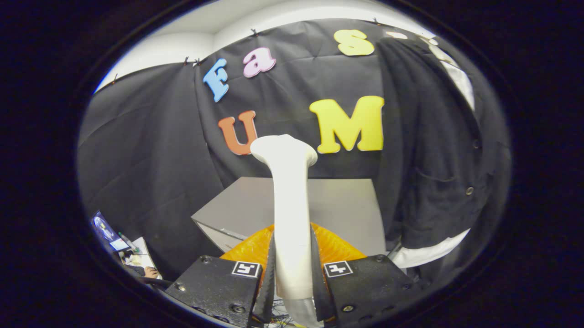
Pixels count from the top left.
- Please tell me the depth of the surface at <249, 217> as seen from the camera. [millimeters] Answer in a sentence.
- The estimated depth of the surface at <249, 217> from the camera is 352 millimetres.
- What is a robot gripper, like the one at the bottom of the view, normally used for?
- Grasping and holding objects
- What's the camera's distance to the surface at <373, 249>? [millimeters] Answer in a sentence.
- The photo places the surface at <373, 249> at a depth of 204 millimetres.
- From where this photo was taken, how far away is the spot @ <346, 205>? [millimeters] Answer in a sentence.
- The camera sees the spot @ <346, 205> at a depth of 356 millimetres.
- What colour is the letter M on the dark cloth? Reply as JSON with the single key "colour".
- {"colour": "yellow"}
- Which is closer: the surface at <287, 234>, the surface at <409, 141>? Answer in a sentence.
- Between the surface at <287, 234> and the surface at <409, 141>, the one closer to the camera is the surface at <287, 234>.
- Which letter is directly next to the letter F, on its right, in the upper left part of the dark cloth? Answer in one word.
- A
